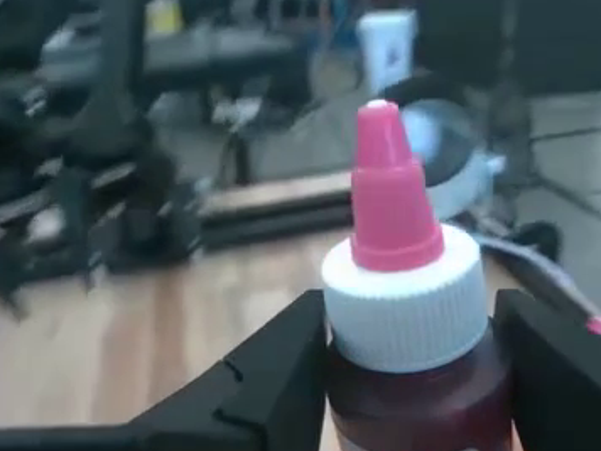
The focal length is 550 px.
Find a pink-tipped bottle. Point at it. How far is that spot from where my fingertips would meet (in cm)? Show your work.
Where the fingertips would meet: pixel (413, 311), depth ≈ 10.9 cm
Pink-tipped bottle: pixel (419, 374), depth ≈ 8.6 cm
Ahead = object depth − fingertip depth = 8.6 − 10.9 = -2.3 cm
Right of the fingertips ≈ -0.1 cm
Down from the fingertips ≈ 0.6 cm
Total distance = √(ahead² + right² + down²) = √((-2.3)² + (-0.1)² + 0.6²) = 2.4 cm
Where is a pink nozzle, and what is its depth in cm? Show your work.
Position in the image: (397, 240)
Opposite edges: (351, 186), (424, 186)
Size in pixels = 424 − 351 = 73 px
True size ≈ 1.1 cm
Depth = focal length × true size ÷ size in pixels = 550 × 1.1 ÷ 73 = 8.3 cm
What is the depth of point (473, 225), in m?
0.618
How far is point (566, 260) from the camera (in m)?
2.188
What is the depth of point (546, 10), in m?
3.713
